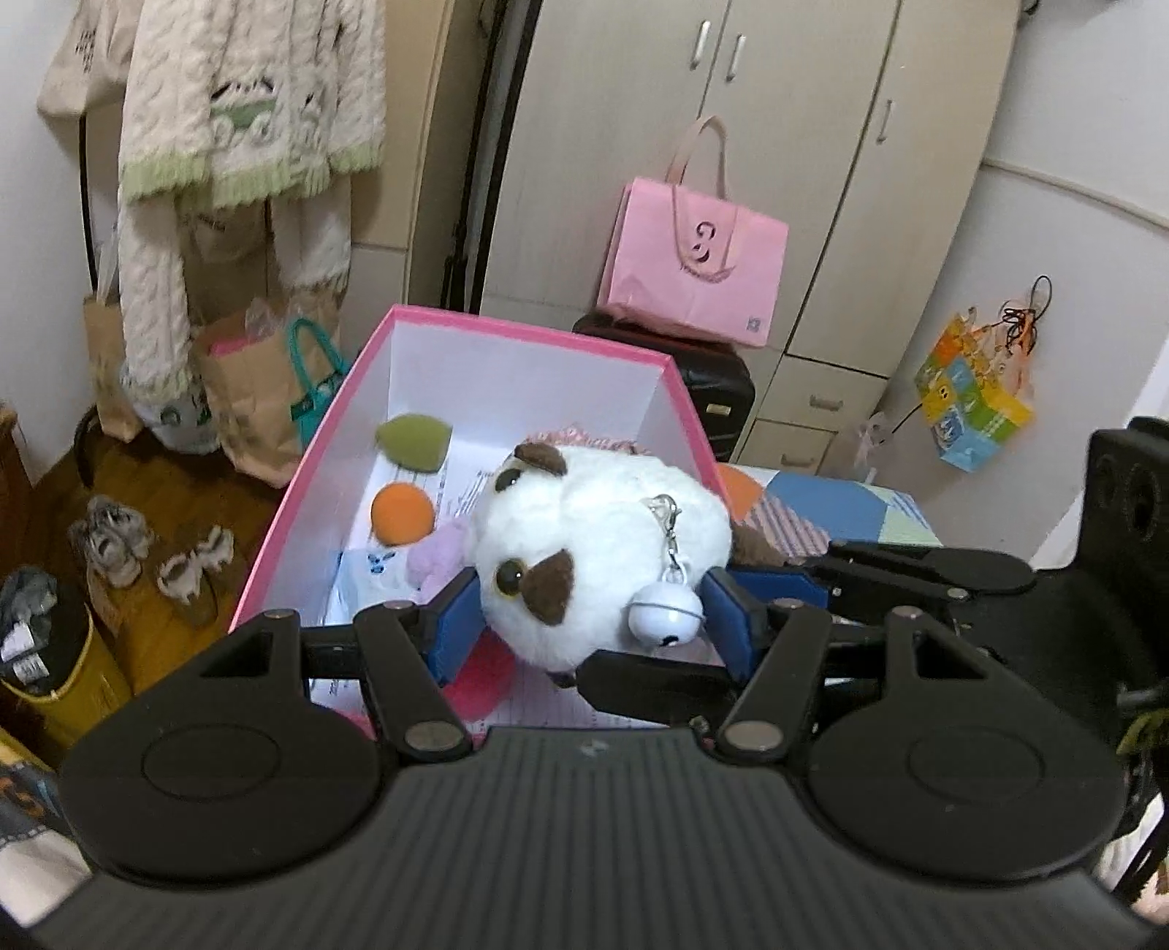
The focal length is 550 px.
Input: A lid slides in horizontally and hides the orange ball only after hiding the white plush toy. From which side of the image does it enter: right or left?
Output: Right.
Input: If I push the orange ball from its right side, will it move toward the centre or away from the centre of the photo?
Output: Away from the centre.
